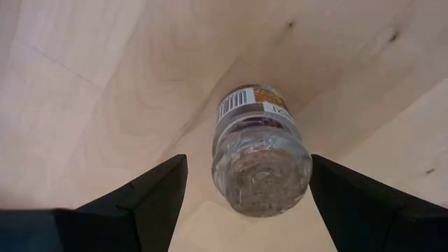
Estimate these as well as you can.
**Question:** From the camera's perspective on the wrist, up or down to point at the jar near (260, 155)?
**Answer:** Move the hand up.

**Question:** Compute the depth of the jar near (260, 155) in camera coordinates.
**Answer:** Roughly 7.5 cm.

